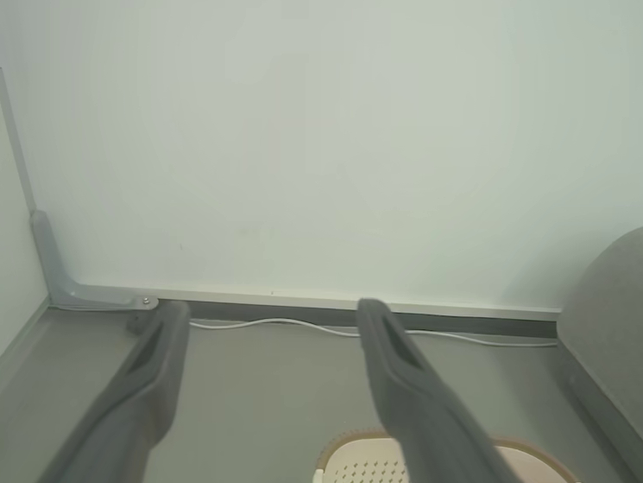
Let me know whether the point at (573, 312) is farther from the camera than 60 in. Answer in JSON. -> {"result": false}
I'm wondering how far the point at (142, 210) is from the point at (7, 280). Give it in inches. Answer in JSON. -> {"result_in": 10.1}
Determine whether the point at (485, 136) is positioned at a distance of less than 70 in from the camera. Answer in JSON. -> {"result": true}
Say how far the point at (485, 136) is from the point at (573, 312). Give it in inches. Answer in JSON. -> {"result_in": 13.4}
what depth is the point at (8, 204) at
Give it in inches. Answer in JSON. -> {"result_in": 25.5}
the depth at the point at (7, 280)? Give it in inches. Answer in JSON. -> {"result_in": 25.7}
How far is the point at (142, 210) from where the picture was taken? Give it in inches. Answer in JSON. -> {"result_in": 30.3}
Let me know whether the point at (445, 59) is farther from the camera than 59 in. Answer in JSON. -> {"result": false}
